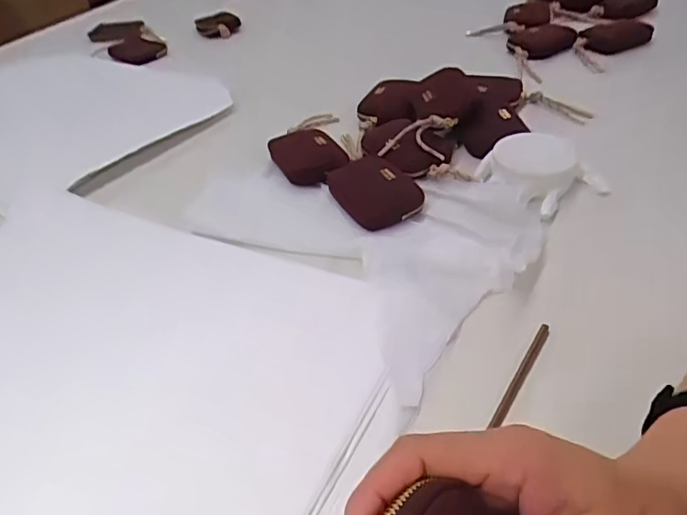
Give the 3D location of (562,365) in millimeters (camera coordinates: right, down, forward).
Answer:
(224, 109, 525)

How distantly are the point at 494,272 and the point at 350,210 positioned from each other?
18.6 cm

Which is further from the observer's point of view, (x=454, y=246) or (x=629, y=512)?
(x=454, y=246)

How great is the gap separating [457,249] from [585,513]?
350mm

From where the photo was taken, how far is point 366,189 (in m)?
0.60

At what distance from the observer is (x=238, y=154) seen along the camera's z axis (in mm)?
668

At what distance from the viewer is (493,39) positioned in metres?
1.00

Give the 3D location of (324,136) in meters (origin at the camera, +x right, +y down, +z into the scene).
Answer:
(-0.026, -0.169, 0.737)

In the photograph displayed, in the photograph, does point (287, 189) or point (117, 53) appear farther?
point (117, 53)

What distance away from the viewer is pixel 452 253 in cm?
51.9

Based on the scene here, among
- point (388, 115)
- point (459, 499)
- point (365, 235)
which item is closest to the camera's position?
point (459, 499)

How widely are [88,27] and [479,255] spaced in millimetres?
1315

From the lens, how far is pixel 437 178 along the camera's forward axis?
0.63 m

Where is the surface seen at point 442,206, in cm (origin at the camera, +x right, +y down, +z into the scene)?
(11.3, -5.8, 59.1)

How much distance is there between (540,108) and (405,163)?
258 millimetres

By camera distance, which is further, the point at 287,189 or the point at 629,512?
the point at 287,189

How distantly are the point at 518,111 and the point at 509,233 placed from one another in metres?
0.28

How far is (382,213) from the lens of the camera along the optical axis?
1.911 ft

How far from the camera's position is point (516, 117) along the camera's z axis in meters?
0.71

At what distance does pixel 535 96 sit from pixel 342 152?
0.29 m

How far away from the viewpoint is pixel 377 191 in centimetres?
59.3

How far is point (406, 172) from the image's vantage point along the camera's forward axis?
0.63m

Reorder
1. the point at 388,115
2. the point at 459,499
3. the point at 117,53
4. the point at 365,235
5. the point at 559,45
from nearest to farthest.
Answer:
the point at 459,499 < the point at 365,235 < the point at 388,115 < the point at 559,45 < the point at 117,53
